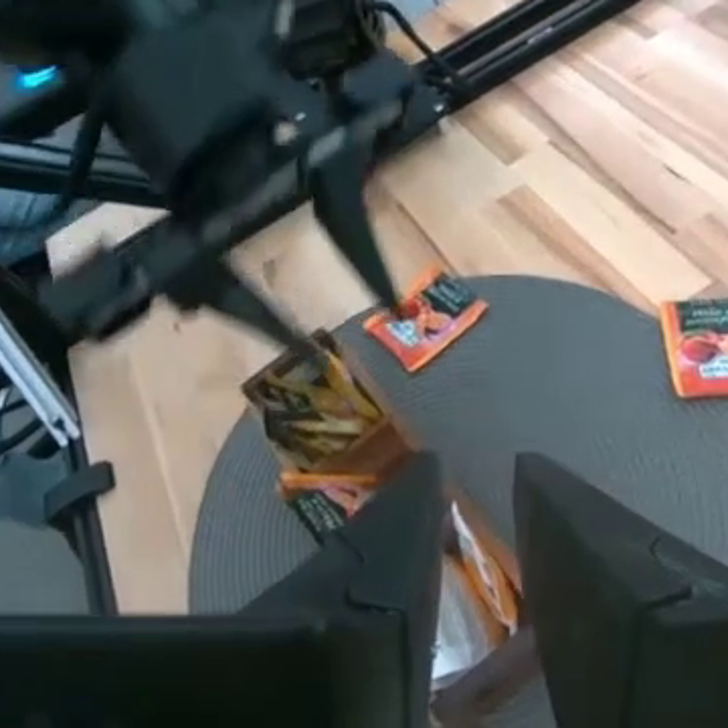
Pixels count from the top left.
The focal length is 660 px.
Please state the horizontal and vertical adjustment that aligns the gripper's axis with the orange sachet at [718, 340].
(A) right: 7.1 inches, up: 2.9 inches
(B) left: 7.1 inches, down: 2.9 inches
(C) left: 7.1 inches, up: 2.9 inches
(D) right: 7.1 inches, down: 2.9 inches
D

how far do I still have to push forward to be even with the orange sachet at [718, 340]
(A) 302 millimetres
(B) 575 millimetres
A

